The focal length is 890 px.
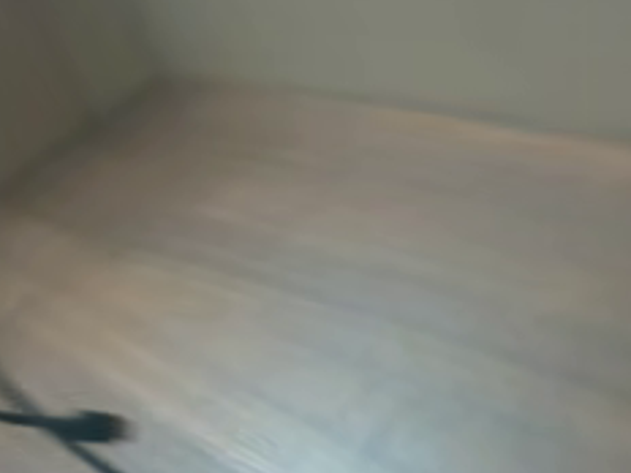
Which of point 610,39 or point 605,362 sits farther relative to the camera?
point 610,39

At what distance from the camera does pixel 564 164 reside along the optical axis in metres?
0.687

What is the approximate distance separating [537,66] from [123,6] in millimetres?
564

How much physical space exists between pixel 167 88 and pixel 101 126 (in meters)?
0.092

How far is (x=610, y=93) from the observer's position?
26.54 inches

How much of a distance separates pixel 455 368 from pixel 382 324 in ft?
0.246

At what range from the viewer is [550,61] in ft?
2.285

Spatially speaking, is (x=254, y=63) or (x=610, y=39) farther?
(x=254, y=63)

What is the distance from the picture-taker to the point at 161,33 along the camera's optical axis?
1.094 m

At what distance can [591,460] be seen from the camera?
1.520 feet

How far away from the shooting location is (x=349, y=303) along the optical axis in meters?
0.642

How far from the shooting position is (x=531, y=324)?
56.0cm

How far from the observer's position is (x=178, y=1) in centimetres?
101.8

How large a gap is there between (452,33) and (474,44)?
0.91 inches

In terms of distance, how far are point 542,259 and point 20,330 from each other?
44.5cm

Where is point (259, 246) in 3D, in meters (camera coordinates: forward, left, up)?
(0.743, 0.045, -0.008)

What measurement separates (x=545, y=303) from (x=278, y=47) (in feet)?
1.574

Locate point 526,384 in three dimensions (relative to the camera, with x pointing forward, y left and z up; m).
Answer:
(0.522, -0.127, -0.089)

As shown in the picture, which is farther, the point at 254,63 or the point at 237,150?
the point at 254,63

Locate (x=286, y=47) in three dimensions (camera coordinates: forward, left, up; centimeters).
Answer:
(93.3, 2.8, 19.7)

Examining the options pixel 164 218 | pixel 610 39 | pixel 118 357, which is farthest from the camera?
pixel 164 218

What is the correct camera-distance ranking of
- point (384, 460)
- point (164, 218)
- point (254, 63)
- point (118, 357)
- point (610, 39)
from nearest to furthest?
point (384, 460) < point (610, 39) < point (118, 357) < point (164, 218) < point (254, 63)

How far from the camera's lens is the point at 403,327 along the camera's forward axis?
23.63 inches
